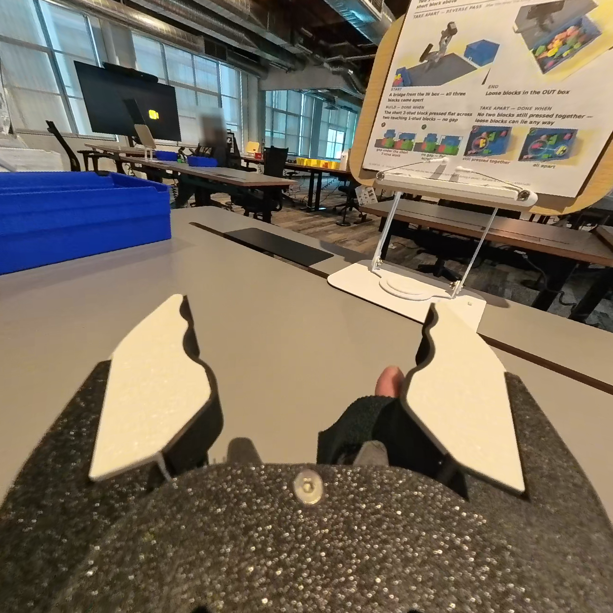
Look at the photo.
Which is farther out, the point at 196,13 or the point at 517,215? The point at 196,13
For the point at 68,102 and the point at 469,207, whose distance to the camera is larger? The point at 68,102
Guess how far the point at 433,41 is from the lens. 0.36 metres
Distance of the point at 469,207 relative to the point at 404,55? 2.35 metres
